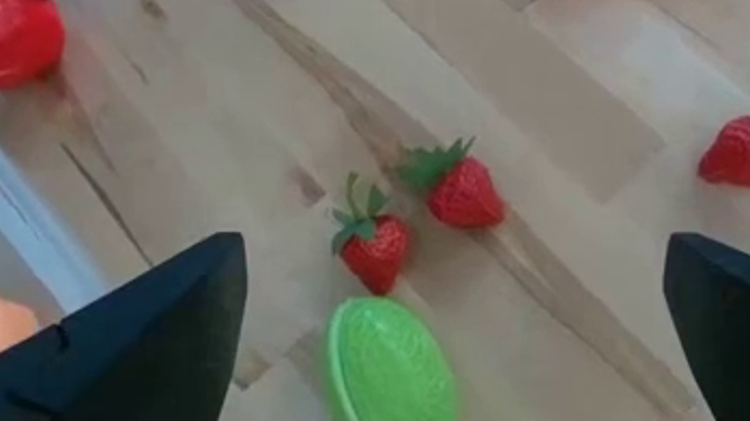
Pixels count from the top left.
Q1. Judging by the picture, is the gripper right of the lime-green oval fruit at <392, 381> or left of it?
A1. right

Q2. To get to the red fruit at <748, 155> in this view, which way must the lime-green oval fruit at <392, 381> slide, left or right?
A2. right

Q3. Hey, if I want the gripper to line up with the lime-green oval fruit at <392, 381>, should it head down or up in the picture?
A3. down

